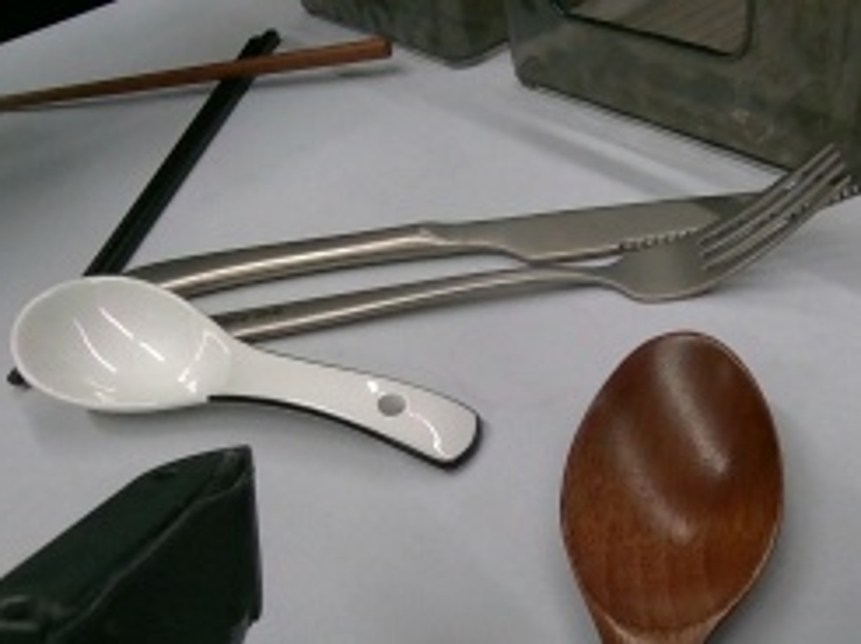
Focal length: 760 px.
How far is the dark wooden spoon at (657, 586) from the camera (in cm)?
13.0
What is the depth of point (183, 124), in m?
0.332
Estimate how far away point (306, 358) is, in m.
0.187
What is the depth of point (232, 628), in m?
0.077
